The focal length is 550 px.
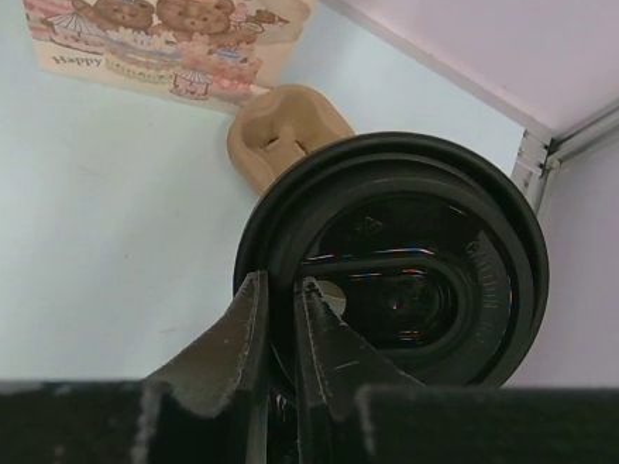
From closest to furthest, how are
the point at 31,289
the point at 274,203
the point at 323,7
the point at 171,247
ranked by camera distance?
the point at 274,203
the point at 31,289
the point at 171,247
the point at 323,7

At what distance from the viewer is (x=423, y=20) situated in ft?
2.038

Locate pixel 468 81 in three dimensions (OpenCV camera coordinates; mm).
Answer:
(189, -180, 660)

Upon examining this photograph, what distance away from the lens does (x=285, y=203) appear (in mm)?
146

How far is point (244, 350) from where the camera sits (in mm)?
94

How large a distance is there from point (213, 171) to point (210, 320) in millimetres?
139

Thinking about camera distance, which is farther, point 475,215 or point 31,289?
point 31,289

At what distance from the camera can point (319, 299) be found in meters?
0.123

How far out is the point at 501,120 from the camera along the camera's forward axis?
2.144 ft

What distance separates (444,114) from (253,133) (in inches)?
9.84

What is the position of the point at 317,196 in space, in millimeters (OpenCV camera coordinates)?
(2, -9, 144)

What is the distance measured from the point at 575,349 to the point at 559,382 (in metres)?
0.034

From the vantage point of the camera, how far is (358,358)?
0.090 metres

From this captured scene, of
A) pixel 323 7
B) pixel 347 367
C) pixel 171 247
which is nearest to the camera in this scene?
pixel 347 367

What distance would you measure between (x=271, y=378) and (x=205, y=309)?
1.096 ft

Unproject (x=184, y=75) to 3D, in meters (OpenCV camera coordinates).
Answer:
(-0.111, -0.139, 0.482)

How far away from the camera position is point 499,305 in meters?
0.155

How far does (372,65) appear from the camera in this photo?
615 millimetres

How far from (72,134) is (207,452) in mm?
488

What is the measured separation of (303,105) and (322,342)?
16.73 inches

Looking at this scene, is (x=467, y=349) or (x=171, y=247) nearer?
(x=467, y=349)

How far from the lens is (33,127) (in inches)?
18.59

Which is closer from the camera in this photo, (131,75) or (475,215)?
(475,215)
